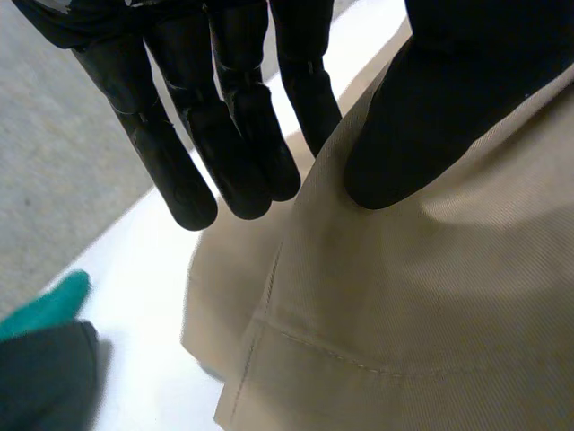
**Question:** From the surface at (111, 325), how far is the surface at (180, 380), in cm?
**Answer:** roughly 12.4 centimetres

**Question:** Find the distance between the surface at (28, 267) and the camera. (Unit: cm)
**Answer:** Close to 49.4 centimetres.

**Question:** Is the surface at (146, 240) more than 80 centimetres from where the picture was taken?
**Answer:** nope

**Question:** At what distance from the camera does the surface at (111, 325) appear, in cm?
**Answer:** The depth is 28.4 centimetres.

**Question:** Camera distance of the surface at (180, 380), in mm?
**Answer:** The depth is 193 millimetres.

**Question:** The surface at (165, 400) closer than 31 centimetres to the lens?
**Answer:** yep

